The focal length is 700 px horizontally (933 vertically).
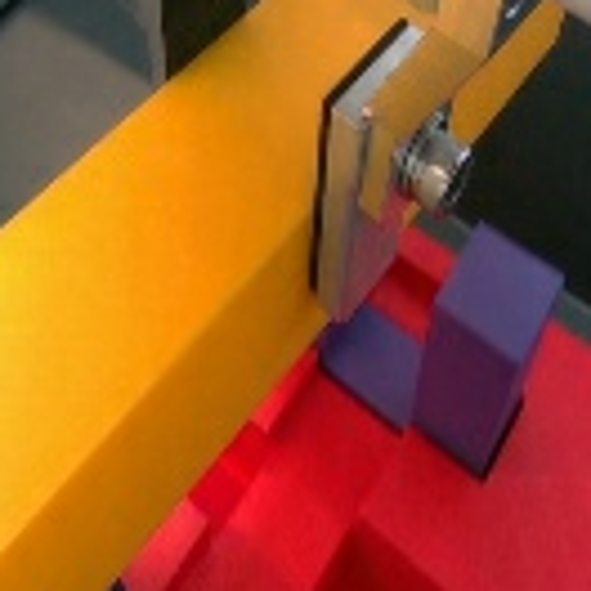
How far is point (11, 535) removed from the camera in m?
0.09

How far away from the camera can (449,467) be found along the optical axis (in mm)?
259

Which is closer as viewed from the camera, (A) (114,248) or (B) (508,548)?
(A) (114,248)

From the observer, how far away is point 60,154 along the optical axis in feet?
1.35

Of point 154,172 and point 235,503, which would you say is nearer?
point 154,172

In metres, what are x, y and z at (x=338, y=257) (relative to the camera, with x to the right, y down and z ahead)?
(0.007, -0.005, 0.121)

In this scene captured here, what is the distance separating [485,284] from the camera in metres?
0.23

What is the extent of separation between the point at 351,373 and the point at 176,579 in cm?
9.4

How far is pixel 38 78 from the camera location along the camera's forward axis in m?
0.44

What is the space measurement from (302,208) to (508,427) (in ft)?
0.58

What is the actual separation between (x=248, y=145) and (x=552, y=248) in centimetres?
26.3

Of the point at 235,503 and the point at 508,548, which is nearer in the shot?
the point at 508,548

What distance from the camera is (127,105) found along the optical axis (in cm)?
42.9

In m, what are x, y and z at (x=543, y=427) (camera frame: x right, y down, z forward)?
(0.092, 0.037, 0.266)

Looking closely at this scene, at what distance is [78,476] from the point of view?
9.5 cm

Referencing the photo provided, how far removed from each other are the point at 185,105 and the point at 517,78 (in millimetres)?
100

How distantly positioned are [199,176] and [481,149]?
25.4 centimetres

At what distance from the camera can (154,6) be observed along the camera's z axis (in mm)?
131

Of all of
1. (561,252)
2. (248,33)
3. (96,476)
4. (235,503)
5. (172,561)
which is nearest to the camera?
(96,476)

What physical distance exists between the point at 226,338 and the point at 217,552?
155 millimetres

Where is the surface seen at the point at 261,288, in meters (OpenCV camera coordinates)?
(-0.006, -0.001, 0.118)

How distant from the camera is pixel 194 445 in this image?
0.12m

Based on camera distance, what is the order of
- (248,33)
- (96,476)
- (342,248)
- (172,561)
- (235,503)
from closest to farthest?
1. (96,476)
2. (342,248)
3. (248,33)
4. (172,561)
5. (235,503)
